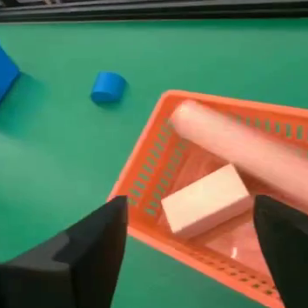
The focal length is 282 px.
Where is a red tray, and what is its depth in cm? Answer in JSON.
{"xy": [169, 140], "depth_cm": 23.0}
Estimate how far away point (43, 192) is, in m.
0.312
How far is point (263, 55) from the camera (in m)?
0.267
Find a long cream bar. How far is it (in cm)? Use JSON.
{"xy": [265, 155], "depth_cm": 19.2}
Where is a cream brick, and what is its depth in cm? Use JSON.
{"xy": [206, 199], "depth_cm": 19.5}
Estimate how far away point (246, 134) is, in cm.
20.1
